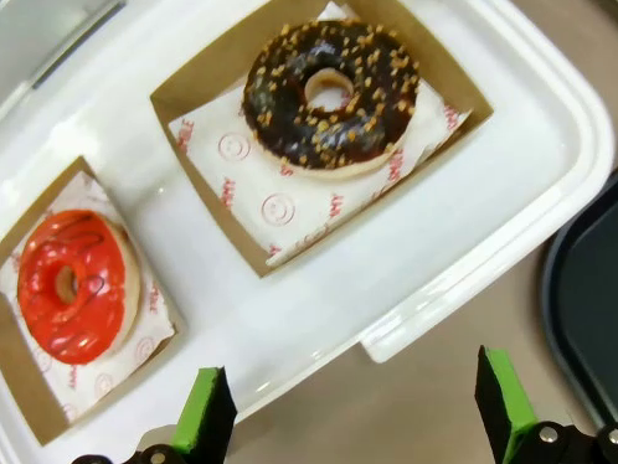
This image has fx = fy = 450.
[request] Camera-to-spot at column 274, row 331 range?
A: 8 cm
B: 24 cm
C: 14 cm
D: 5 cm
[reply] B
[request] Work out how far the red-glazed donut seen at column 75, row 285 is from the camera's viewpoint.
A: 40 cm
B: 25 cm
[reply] B
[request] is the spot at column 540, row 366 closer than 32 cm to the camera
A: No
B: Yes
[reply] B
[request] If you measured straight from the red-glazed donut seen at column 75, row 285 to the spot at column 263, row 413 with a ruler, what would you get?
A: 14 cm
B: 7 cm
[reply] A
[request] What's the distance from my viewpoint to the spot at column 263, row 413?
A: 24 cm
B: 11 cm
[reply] A
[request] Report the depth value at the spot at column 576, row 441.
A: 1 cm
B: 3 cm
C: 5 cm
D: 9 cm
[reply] D
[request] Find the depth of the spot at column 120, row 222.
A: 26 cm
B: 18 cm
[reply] A
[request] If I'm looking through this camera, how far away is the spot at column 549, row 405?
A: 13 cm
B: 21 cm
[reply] B
